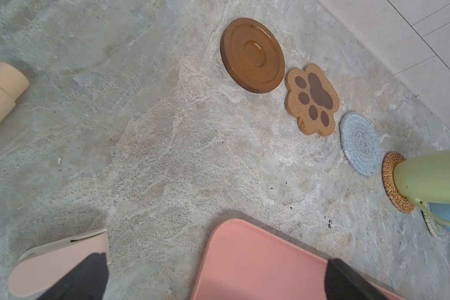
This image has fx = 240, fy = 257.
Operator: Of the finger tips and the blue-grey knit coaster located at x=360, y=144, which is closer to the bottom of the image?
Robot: the finger tips
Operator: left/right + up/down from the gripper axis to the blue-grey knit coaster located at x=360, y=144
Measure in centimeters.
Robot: 25.3 cm right, then 13.2 cm down
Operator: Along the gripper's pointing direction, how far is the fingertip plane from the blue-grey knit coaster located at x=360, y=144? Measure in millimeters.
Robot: 300 mm
